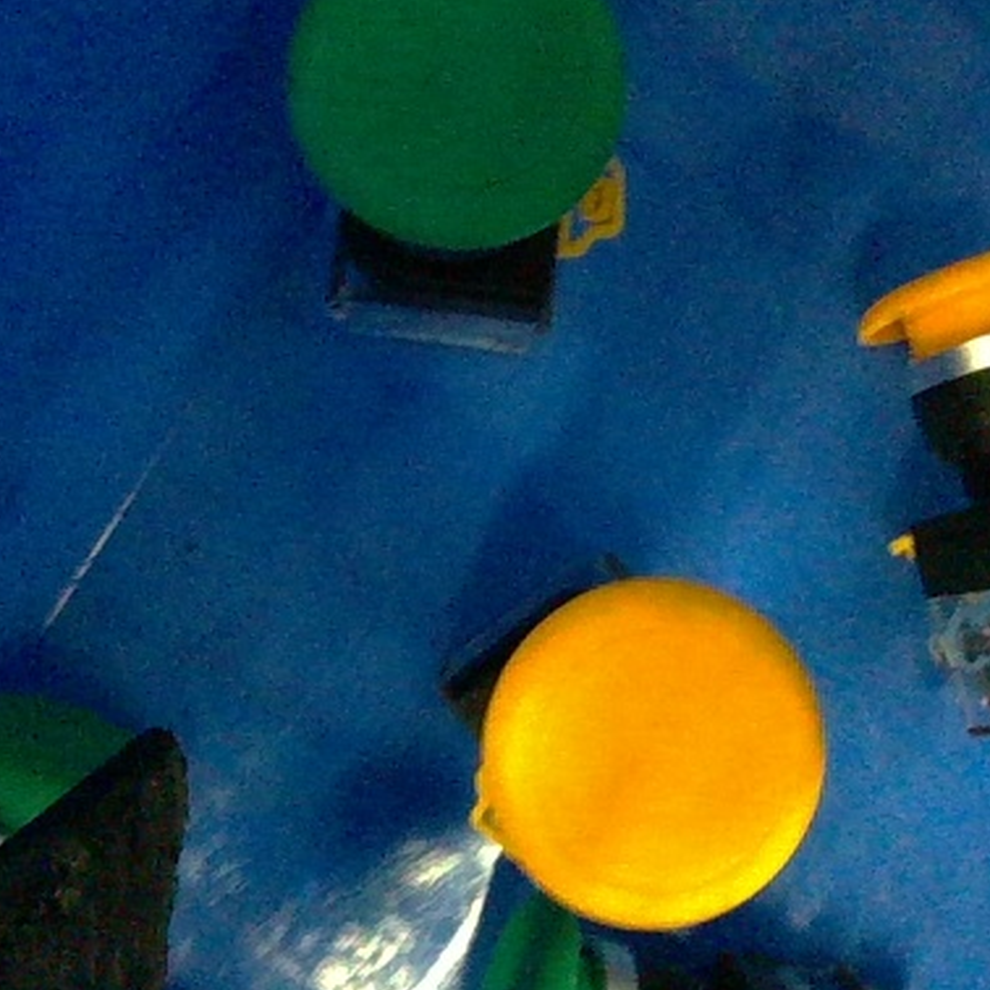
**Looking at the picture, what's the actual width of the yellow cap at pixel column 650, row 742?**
roughly 36 millimeters

